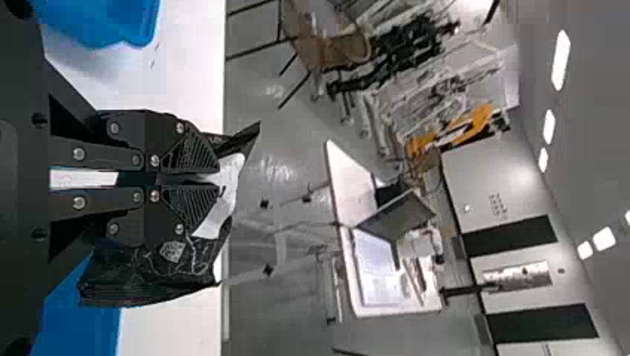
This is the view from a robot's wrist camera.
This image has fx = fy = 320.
- nearer the camera, pixel [287, 275] or pixel [204, 92]: pixel [204, 92]
- 3D dist pixel [306, 295] to pixel [395, 215] (m): 1.082
- pixel [355, 300] z-depth (m): 0.932
- 3D distance between pixel [217, 306] and pixel [355, 300] (m): 0.573
- distant one of pixel [306, 295], pixel [395, 215]: pixel [306, 295]
- camera depth of pixel [329, 272] (m): 2.275
- estimated depth of pixel [217, 306] (m): 0.447
